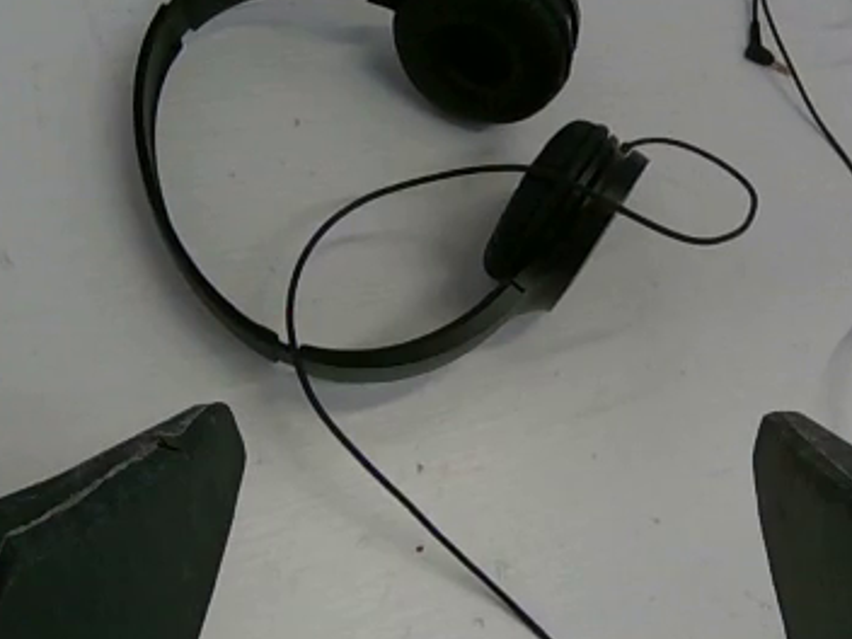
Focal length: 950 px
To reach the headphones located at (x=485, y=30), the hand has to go left.
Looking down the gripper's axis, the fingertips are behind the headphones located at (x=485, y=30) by 22.4 centimetres.
